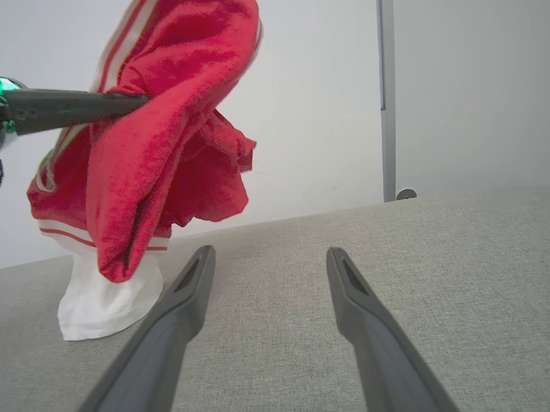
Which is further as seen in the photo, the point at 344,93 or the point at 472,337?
the point at 344,93

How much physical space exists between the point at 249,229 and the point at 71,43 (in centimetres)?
49.0

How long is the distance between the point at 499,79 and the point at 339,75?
31.2 cm

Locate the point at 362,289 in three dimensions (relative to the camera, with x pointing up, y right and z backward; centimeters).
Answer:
(-2.7, 2.8, -8.9)

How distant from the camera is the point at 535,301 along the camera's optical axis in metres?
0.20

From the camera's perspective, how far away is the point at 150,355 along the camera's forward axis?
0.204 feet

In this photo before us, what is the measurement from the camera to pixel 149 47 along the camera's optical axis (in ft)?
0.68

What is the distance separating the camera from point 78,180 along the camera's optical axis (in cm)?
22.6

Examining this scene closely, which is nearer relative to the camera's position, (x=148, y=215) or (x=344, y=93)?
(x=148, y=215)

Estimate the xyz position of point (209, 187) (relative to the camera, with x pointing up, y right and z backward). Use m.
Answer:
(0.017, -0.060, -0.261)

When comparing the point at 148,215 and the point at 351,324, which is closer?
the point at 351,324

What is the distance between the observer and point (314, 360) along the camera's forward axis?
195 millimetres

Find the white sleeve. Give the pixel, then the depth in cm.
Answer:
(102, 309), 25.4 cm

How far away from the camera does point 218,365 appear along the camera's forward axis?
0.21m

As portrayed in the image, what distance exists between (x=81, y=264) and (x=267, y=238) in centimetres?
20.9

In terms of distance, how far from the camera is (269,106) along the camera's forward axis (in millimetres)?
557

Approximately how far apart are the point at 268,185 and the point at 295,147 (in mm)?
97

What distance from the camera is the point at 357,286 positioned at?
0.09m
